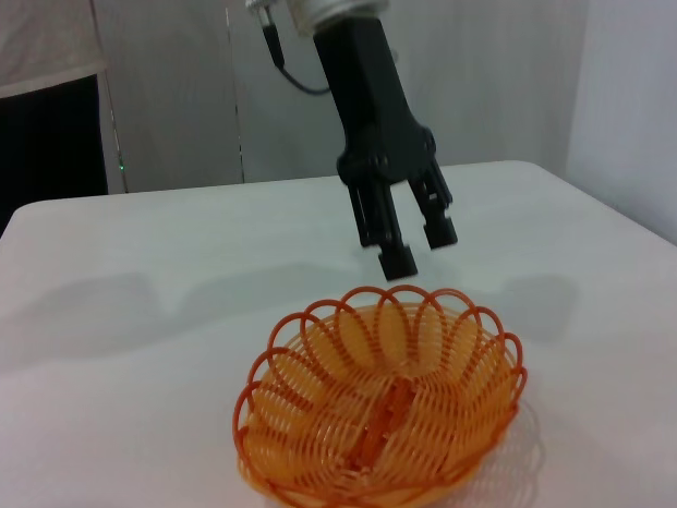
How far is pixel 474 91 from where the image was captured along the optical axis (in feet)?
3.488

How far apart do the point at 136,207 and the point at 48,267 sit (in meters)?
0.143

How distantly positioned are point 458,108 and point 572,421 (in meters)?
0.814

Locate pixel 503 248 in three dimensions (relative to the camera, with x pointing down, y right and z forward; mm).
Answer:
(-6, 153, 613)

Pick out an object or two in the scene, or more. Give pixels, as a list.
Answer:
- basket [383, 424]

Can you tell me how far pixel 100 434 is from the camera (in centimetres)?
38.6

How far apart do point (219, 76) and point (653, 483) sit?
1.641 metres

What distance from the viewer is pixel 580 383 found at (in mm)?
432

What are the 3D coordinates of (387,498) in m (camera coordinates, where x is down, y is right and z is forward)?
(0.114, 0.023, 0.307)

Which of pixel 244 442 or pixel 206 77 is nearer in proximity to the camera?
pixel 244 442

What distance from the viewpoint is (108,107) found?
1.792 meters

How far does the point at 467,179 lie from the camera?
780mm

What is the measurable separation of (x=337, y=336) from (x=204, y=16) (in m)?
1.494

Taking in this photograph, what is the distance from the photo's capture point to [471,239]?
2.067ft

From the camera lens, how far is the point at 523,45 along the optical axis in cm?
90.4

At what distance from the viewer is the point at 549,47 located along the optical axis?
84.1cm

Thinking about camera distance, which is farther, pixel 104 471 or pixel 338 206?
pixel 338 206
